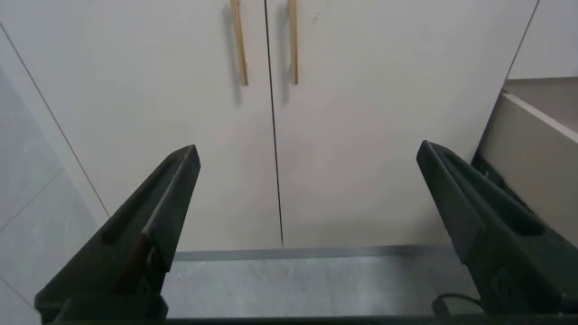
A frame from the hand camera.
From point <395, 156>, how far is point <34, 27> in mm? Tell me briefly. distance from point <395, 156> to point <34, 27> is roughly 659 mm
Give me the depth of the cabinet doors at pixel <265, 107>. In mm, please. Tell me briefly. The cabinet doors at pixel <265, 107> appears at a camera distance of 540 mm.
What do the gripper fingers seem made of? Black plastic or rubber
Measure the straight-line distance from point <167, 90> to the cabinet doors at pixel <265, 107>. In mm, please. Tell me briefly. The estimated distance from the cabinet doors at pixel <265, 107> to point <167, 90> is 173 mm.
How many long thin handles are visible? There are two long thin handles.
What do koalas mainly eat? Eucalyptus leaves
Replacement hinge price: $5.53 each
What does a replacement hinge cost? $5.53
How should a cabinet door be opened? Grip its handle and pull gently, keeping clear of anything beside it.
